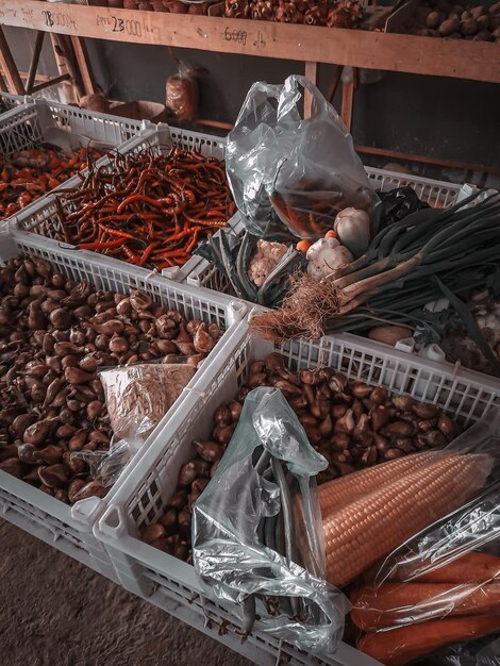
Question: Depth-wise, how much farther is the point at (105, 411) than the corn cob near (398, 514)? Tell me briefly.
Answer: Approximately 0.19 m.

Question: camera to the white plastic crate near (146, 138) distance pls
Tell me briefly.
Answer: Maybe 1.30 m.

Question: The clear plastic bag near (250, 523) closer than 1.5 m to the lens? Reply YES or NO.
Answer: YES

Question: the camera and the point at (316, 37) less than 2.3 m apart? Reply YES or NO.
Answer: YES

